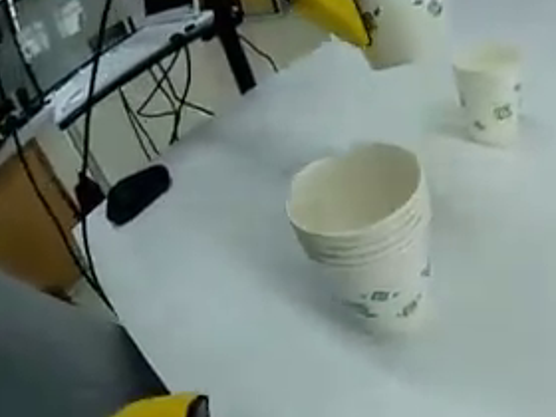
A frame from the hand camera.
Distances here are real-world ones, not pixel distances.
- how far is it pixel x=364, y=310 to pixel x=177, y=211
A rough figure will do.
- about 12 in
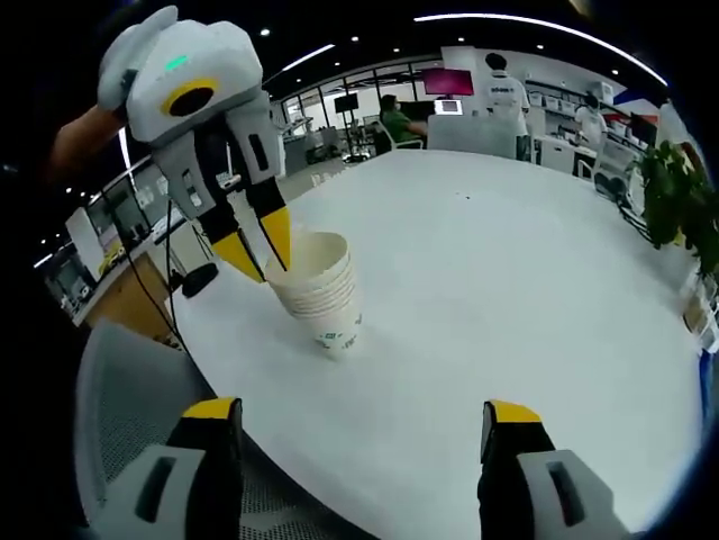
- how far is it pixel x=261, y=221 to pixel x=358, y=90
A rough figure will do.
- about 235 in
